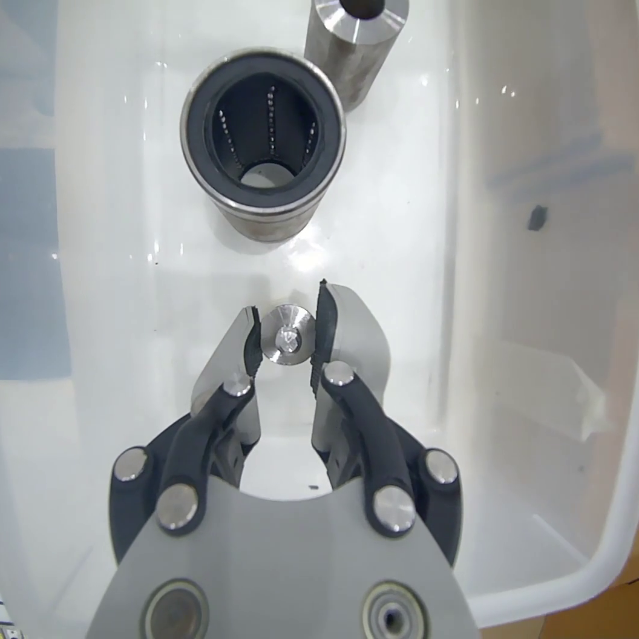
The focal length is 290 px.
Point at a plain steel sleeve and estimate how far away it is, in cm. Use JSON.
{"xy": [357, 43], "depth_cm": 10.4}
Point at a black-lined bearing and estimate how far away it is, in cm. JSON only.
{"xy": [262, 151], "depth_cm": 13.4}
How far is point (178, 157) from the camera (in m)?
0.151
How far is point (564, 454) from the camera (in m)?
0.102
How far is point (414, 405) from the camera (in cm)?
17.7
